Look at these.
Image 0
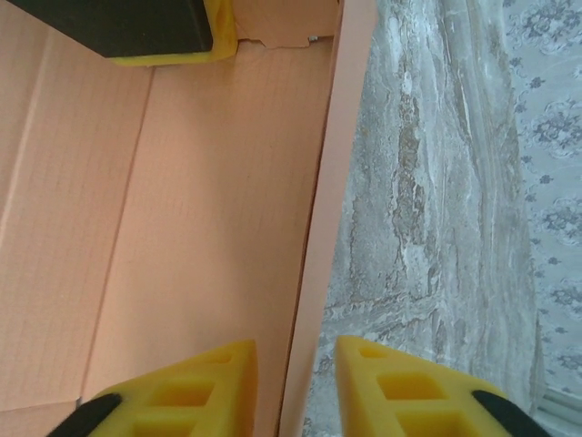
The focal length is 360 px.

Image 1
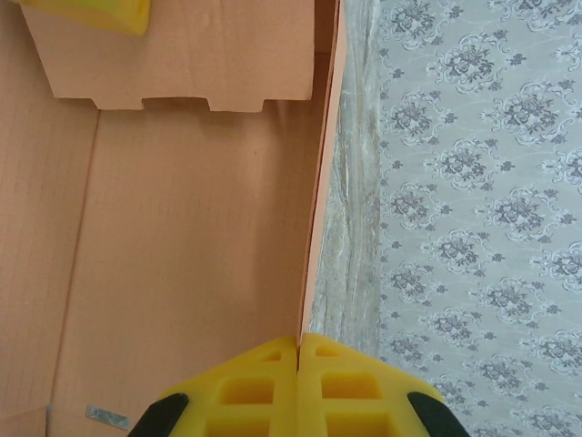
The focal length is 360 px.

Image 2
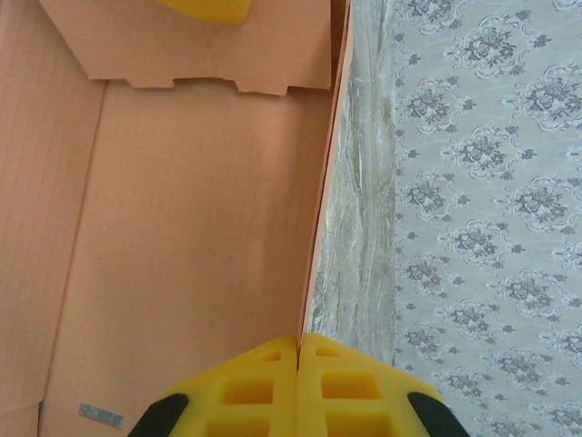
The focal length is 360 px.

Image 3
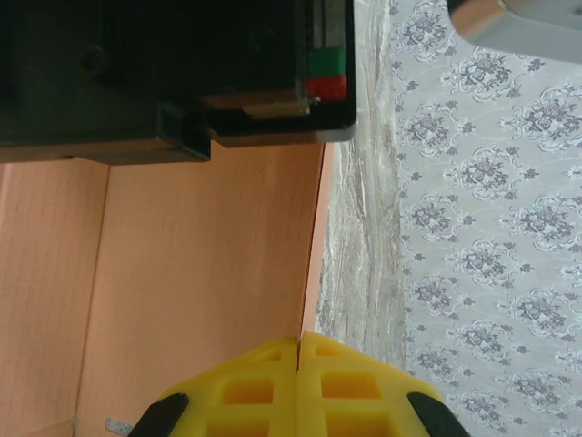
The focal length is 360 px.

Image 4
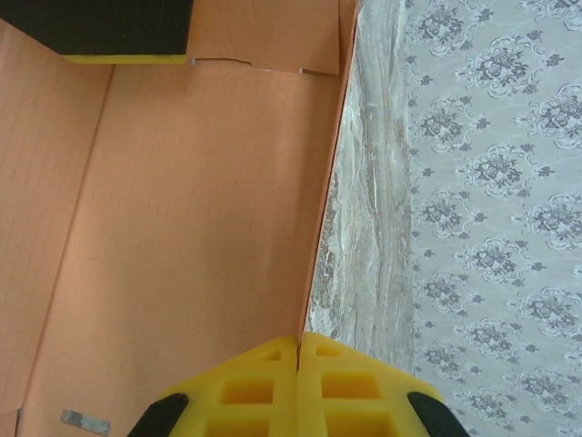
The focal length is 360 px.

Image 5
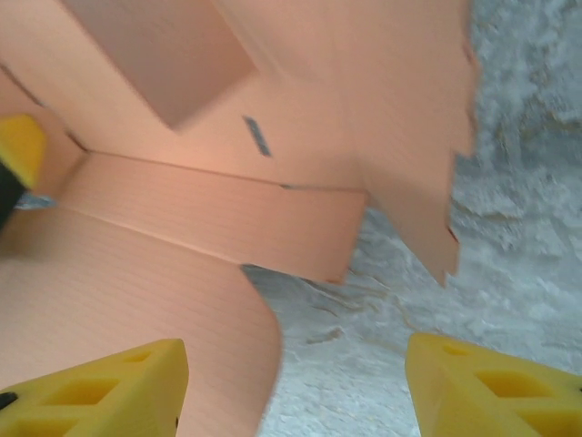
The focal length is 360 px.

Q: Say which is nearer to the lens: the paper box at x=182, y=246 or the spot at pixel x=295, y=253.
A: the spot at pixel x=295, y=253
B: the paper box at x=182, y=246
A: A
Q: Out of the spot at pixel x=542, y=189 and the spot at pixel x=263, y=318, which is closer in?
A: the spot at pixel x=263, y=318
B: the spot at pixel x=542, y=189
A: A
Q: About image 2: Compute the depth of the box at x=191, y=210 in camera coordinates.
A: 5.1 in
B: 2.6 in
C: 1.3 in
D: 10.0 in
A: A
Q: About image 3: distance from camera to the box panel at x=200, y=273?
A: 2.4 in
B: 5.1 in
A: B
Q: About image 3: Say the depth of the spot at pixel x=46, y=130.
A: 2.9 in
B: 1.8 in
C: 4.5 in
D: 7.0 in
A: B
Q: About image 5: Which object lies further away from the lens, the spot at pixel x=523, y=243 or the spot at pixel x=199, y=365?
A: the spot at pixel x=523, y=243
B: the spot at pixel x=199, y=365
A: A
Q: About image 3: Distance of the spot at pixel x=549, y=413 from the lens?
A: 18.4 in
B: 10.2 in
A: A
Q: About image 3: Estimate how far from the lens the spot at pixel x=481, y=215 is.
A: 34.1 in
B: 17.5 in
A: B
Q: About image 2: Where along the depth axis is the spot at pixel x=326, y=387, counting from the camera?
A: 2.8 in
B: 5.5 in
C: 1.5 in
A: A
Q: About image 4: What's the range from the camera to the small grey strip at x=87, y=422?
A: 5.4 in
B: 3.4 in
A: A
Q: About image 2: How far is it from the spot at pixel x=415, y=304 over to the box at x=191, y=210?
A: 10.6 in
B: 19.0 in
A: B
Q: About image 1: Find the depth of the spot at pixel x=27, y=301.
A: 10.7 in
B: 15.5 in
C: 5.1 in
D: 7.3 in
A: C
